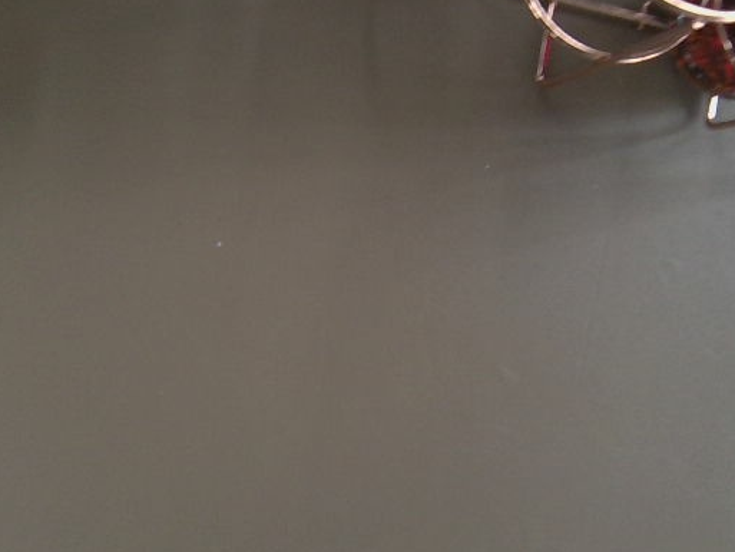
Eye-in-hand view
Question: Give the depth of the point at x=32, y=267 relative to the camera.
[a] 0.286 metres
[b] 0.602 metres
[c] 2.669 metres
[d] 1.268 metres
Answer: a

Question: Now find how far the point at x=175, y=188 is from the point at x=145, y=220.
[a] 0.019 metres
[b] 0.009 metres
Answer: a

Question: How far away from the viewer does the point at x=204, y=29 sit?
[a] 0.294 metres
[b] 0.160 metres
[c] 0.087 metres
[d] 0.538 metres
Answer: a

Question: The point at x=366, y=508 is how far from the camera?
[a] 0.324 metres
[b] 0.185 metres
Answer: a

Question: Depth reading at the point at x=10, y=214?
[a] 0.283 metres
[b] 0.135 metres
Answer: a

